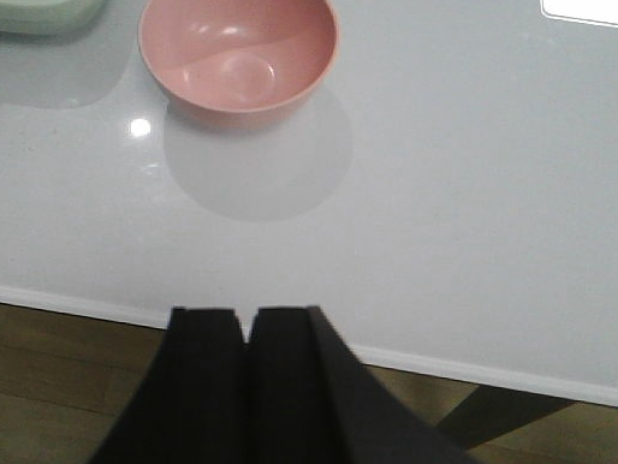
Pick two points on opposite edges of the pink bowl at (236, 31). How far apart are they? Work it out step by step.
Actual size ≈ 13.3 cm
Edge pixels: (140, 36), (337, 36)
Size in the image = 337 - 140 = 197 px
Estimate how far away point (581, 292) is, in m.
0.379
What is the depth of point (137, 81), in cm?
45.1
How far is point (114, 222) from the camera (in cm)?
39.8
